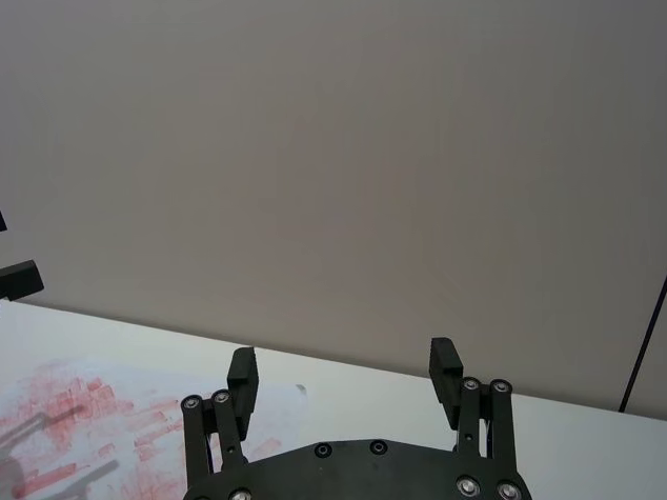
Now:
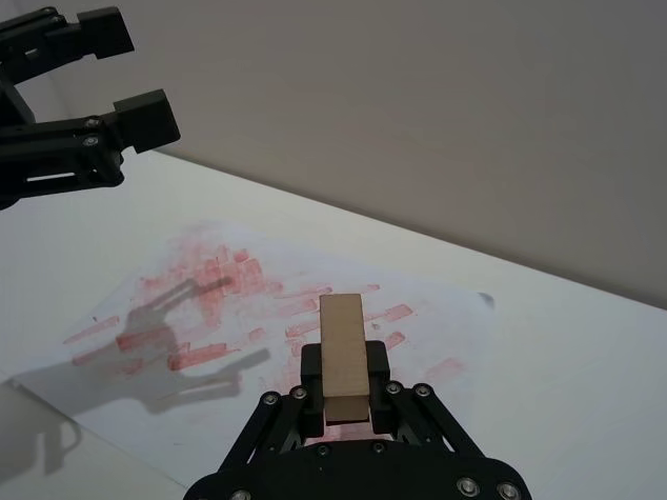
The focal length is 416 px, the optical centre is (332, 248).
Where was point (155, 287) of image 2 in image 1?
[1, 426]
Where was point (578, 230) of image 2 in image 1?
[355, 329]
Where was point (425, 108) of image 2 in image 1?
[242, 254]
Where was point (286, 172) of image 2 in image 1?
[139, 308]
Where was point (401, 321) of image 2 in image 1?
hidden
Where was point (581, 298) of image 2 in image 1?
[365, 378]
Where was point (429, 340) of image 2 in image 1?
[256, 427]
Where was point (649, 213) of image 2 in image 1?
[390, 312]
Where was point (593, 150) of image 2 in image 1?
[348, 275]
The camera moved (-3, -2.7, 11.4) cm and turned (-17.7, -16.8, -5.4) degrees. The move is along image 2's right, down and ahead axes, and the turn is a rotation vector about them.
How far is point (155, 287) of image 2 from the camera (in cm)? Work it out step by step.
In image 1: (1, 426)
Lens distortion: small
Without the rotation = (1, 426) rotated by (17.7, 16.8, 5.4) degrees = (173, 252)
Disparity in y = 252 - 287 = -35 px
Pixels from centre = 252 - 248 = 4 px
Depth = (focal length * move down - pixels from centre * move ahead) / disparity = (416 * (-2.7) - 4 * 11.4) / (-35) = (-1123.2 - 45.6) / (-35) = -1168.8 / (-35) = 33.4 cm
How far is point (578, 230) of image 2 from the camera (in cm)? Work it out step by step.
In image 1: (355, 329)
Lens distortion: small
Without the rotation = (355, 329) rotated by (17.7, 16.8, 5.4) degrees = (481, 207)
Disparity in x = 481 - 578 = -97 px
Pixels from centre = 481 - 332 = 149 px
Depth = (focal length * move right - pixels from centre * move ahead) / disparity = (416 * (-3) - 149 * 11.4) / (-97) = (-1248 - 1698.6) / (-97) = -2946.6 / (-97) = 30.4 cm
